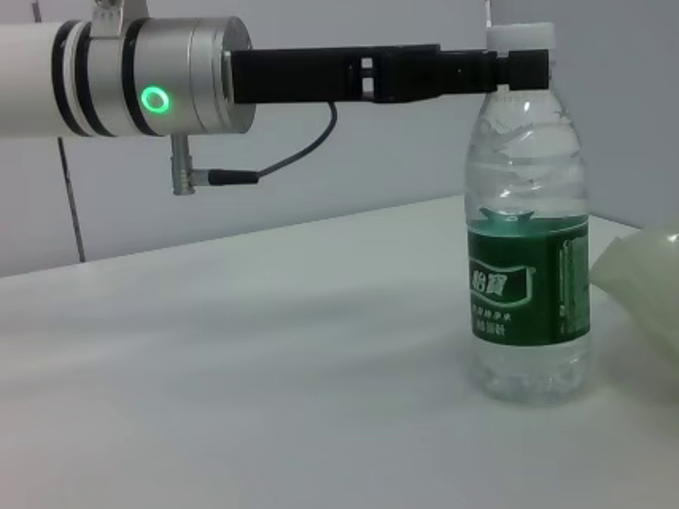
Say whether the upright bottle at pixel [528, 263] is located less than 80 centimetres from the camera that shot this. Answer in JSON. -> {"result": true}
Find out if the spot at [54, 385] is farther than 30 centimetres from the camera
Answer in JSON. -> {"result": true}
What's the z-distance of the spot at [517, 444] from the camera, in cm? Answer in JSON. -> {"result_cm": 43.0}
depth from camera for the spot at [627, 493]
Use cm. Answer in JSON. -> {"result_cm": 38.0}
